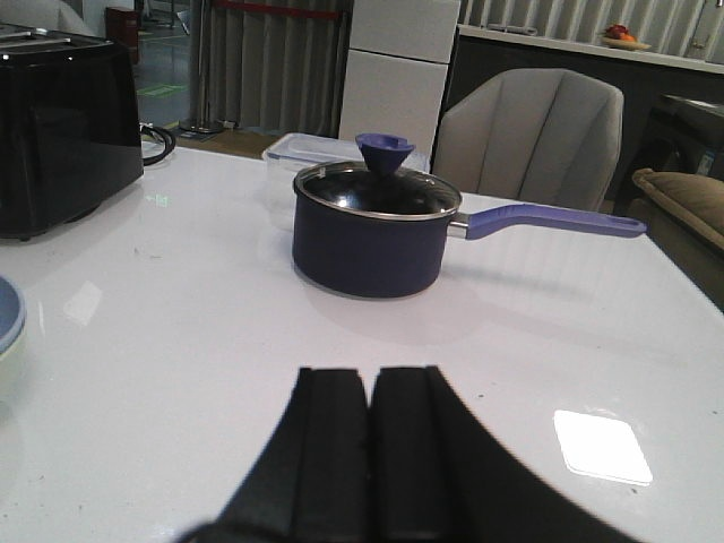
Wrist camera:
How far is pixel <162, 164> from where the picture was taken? 84.3 cm
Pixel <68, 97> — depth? 56.2 cm
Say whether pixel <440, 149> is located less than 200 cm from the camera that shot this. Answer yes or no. Yes
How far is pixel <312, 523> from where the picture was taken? 7.4 cm
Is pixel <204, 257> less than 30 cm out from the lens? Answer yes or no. No
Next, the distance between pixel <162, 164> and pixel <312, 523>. 84.0 cm
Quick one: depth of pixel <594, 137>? 145.0 cm
